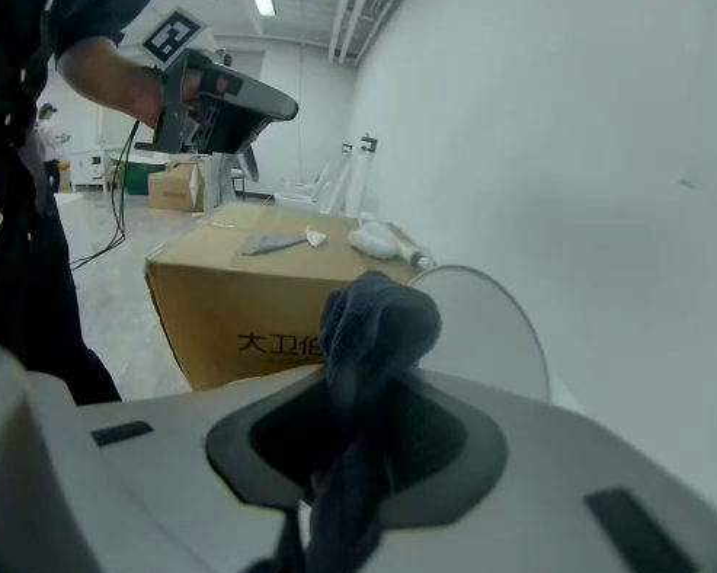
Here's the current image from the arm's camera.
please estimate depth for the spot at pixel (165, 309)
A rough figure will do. 50 cm
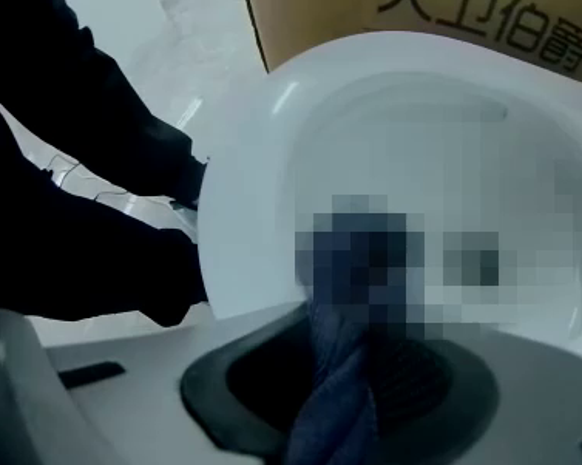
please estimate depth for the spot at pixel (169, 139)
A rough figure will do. 40 cm
